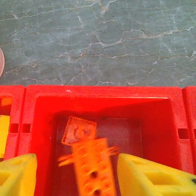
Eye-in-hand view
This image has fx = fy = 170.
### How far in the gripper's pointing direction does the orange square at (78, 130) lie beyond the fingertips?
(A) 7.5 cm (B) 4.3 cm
(A) 7.5 cm

